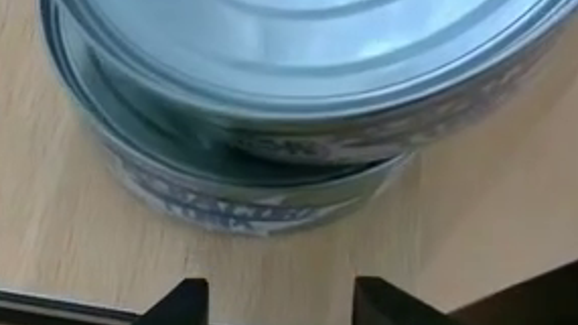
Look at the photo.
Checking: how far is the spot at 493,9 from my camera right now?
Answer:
9.2 centimetres
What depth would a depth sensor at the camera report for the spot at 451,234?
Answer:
19.3 centimetres
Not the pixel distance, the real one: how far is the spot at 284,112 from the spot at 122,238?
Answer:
10.7 centimetres
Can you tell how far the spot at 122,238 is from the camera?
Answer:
18.0 centimetres
